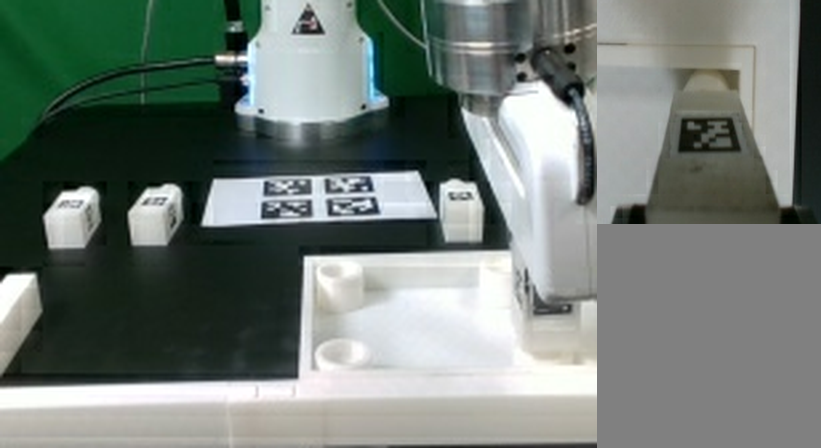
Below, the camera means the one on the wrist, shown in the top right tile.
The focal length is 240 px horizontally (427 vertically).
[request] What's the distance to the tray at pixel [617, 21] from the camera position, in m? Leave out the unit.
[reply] 0.120
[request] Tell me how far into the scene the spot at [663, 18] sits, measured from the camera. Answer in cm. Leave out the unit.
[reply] 11.9
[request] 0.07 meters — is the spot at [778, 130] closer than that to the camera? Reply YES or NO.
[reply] NO
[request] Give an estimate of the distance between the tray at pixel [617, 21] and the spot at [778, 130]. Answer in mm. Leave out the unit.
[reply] 89
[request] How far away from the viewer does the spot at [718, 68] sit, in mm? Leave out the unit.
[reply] 121
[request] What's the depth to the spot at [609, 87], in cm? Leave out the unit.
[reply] 15.2
